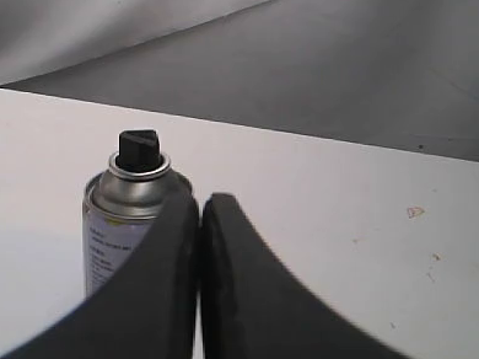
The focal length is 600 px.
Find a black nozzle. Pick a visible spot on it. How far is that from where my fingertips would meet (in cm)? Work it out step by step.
Where the fingertips would meet: at (199, 270), depth ≈ 12.0 cm
Black nozzle: at (139, 145), depth ≈ 31.0 cm
Ahead = object depth − fingertip depth = 31.0 − 12.0 = 19.0 cm
Right of the fingertips ≈ -2.8 cm
Down from the fingertips ≈ -1.1 cm
Total distance = √(ahead² + right² + down²) = √(19.0² + (-2.8)² + (-1.1)²) = 19.2 cm
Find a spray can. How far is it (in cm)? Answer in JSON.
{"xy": [123, 197], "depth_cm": 28.7}
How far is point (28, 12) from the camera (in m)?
1.074
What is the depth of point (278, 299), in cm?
7.7
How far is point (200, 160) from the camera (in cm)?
63.0
